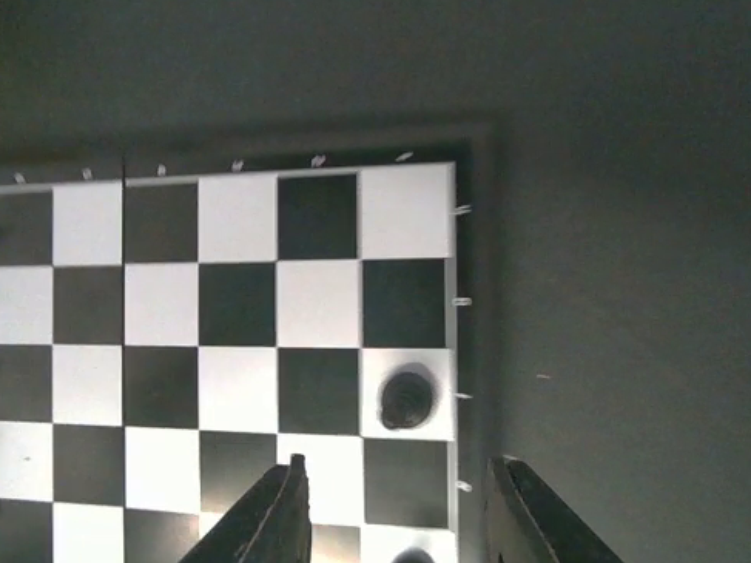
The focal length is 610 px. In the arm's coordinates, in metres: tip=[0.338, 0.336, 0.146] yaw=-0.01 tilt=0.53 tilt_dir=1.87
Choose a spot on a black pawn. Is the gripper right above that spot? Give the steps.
Black pawn: at (406, 397)
Where the gripper would land: (454, 396)
Error right in the picture ≈ -0.016 m
Error up in the picture ≈ 0.000 m
Picture right, in the arm's axes = (cos(yaw), sin(yaw)) = (cos(-0.01), sin(-0.01)) = (1.000, -0.010)
Picture up, in the arm's axes = (-sin(yaw), cos(yaw)) = (0.010, 1.000)
Move = error right × picture right + error up × picture up = -0.016 × (1.000, -0.010) + 0.000 × (0.010, 1.000) = (-0.016, 0.000) m
New position = tip + move = (0.338, 0.336) + (-0.016, 0.000) = (0.322, 0.336) m
Distance to move = √((-0.016)² + 0.000²) = 0.016 m
Lined up (within 0.02 m)? 0.016 < 0.02, so yes
